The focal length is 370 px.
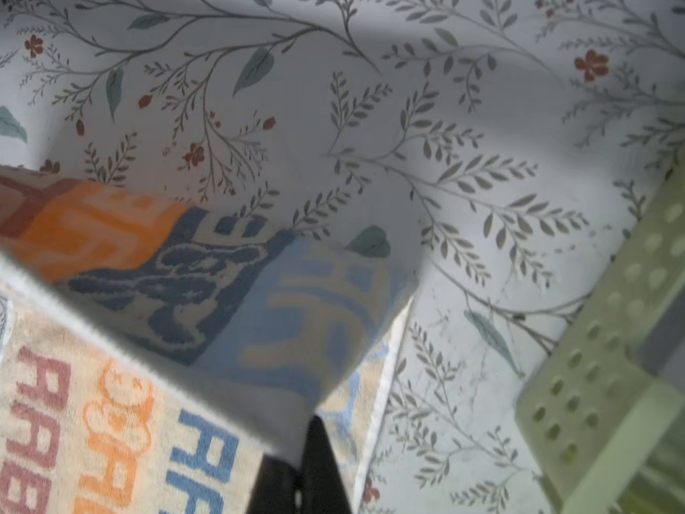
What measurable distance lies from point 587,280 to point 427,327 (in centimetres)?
8.4

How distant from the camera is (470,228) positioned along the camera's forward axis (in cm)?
20.9

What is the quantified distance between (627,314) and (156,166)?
0.834 feet

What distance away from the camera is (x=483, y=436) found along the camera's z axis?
220 millimetres

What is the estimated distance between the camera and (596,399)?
16.1cm

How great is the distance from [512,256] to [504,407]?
77 mm

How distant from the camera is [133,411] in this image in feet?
0.776

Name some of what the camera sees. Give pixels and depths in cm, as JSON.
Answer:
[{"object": "towel", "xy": [111, 418], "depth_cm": 23.9}]

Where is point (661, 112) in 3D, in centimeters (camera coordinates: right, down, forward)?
(15.6, -6.8, 19.6)

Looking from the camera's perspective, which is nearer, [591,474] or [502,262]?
[591,474]

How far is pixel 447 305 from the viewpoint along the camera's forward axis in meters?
0.215

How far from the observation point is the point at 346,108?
0.208 meters

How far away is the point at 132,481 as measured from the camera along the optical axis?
0.242 metres

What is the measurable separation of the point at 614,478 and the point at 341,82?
19.5cm

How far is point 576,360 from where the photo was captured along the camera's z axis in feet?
0.618

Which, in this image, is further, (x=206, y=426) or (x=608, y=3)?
(x=206, y=426)

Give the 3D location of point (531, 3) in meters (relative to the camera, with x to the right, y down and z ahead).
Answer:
(0.097, -0.124, 0.194)

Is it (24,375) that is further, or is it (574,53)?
(24,375)
